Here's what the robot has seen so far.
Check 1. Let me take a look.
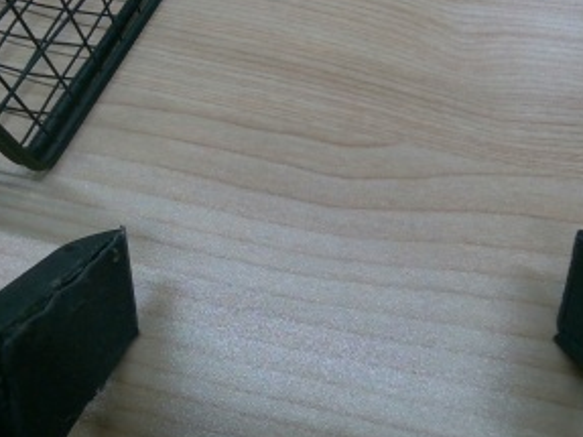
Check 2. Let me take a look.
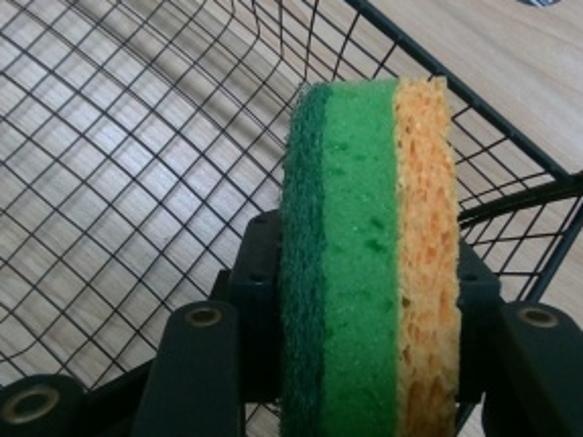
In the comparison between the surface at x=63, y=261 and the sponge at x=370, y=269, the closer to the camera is the sponge at x=370, y=269.
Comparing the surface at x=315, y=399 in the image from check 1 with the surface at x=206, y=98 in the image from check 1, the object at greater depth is the surface at x=206, y=98 in the image from check 1.
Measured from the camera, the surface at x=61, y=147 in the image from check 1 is 11.9cm away.
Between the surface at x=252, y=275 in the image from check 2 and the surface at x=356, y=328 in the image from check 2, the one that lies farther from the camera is the surface at x=252, y=275 in the image from check 2.
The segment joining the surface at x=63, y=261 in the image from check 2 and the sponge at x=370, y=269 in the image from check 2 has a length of 14.1cm.
